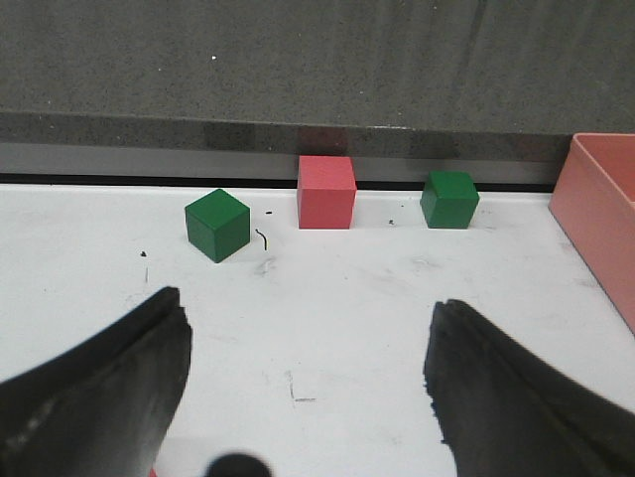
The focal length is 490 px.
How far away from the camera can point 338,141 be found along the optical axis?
556mm

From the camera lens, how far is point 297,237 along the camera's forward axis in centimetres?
53.9

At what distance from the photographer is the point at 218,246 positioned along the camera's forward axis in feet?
1.60

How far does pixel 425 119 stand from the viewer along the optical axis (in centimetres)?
56.7

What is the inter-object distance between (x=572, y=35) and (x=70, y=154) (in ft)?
2.56

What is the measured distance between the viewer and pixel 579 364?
0.45 m

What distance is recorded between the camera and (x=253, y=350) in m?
0.43

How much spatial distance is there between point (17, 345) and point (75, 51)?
0.38m

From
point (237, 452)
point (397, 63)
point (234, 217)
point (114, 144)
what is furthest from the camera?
point (397, 63)

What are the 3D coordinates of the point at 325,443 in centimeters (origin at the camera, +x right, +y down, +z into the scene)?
(0.6, 17.5, 37.7)

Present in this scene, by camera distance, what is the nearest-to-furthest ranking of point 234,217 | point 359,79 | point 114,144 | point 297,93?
1. point 234,217
2. point 114,144
3. point 297,93
4. point 359,79

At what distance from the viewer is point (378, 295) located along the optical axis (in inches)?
19.24

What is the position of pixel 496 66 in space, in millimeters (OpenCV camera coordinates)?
(252, -212, 693)

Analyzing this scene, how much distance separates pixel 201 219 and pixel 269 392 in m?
0.18

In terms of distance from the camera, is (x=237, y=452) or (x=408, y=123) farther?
(x=408, y=123)

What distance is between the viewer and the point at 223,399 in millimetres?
396

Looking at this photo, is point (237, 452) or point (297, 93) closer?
point (237, 452)

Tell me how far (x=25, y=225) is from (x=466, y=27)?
69.1cm

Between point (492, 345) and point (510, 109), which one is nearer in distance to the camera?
point (492, 345)

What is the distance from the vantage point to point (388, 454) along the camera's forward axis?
0.38 meters

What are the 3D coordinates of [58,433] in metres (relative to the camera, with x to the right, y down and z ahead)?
(-0.035, 0.029, 0.066)

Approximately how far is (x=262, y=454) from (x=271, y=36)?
55.0 cm

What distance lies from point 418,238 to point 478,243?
2.73 inches
